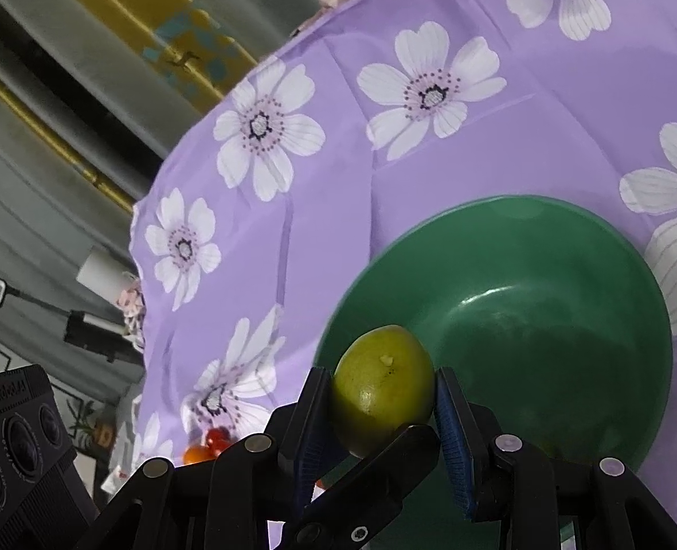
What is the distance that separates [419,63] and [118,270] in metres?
1.255

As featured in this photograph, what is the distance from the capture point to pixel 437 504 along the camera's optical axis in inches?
5.71

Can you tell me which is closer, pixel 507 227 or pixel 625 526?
pixel 625 526

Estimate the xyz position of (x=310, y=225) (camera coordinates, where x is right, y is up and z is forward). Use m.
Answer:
(-0.040, 0.070, 0.498)

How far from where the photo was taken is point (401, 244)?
9.21 inches

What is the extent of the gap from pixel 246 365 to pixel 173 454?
8.86 inches

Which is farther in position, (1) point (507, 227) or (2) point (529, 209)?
(1) point (507, 227)

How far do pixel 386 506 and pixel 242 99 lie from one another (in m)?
0.660

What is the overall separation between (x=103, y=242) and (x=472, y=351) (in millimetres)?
1440

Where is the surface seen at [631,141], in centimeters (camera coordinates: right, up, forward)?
(25.9, 12.7, 22.1)

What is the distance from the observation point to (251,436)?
3.20 inches

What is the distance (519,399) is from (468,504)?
0.493 ft

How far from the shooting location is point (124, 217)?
3.980ft

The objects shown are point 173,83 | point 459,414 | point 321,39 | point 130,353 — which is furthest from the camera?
point 130,353

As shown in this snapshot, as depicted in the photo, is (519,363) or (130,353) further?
(130,353)

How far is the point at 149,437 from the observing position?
0.517 metres

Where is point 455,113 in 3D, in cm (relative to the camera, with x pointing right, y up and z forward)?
(14.8, 21.4, 41.3)

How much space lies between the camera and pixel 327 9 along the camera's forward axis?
0.511 m

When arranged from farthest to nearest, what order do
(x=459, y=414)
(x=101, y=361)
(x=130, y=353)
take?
(x=101, y=361) > (x=130, y=353) > (x=459, y=414)

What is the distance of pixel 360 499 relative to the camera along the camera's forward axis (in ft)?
0.259

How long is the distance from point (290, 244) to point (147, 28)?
84.2cm

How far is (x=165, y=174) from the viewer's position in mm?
689

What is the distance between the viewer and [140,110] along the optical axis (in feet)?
2.925
